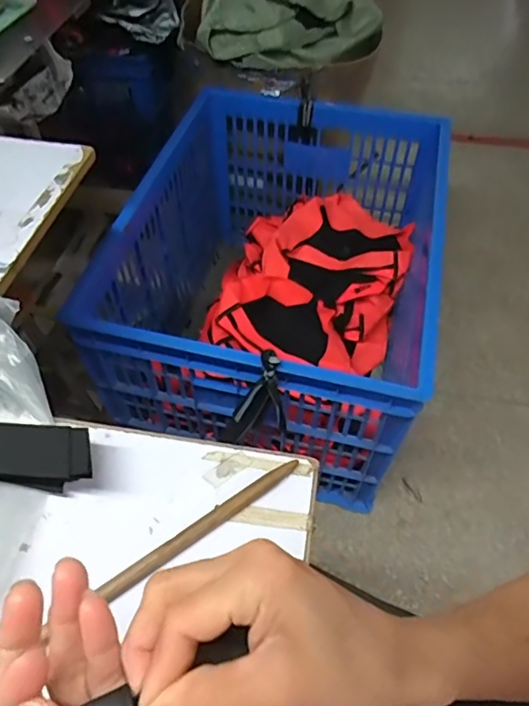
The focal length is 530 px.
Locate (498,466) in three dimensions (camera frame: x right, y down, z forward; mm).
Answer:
(549, 265, 1266)

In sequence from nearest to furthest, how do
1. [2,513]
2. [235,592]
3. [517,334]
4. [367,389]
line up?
1. [235,592]
2. [2,513]
3. [367,389]
4. [517,334]

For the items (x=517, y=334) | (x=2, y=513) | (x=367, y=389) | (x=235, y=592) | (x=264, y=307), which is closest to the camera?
(x=235, y=592)

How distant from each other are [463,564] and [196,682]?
41.82 inches

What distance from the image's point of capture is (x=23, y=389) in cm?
44.6

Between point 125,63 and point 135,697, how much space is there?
60.51 inches

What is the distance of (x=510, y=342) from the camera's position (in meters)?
1.43

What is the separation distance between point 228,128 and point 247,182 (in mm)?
170

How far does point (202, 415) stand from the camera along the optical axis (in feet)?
3.52

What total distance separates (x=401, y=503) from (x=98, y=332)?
29.97 inches

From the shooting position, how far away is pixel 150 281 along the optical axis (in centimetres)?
120.5

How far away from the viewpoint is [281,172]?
144.0 cm

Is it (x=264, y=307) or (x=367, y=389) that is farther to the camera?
(x=264, y=307)

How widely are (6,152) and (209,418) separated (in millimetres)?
596

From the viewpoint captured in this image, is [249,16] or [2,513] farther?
[249,16]

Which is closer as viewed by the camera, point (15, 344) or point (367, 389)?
point (15, 344)

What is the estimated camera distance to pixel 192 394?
3.294ft

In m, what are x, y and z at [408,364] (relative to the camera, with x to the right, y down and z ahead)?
(0.306, 0.023, 1.137)

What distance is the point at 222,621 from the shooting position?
214 mm

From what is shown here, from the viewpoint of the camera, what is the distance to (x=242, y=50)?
1.29m

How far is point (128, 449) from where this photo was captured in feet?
1.48

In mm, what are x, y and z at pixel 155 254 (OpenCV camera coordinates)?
(-247, -223, 1210)

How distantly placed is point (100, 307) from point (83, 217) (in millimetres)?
694
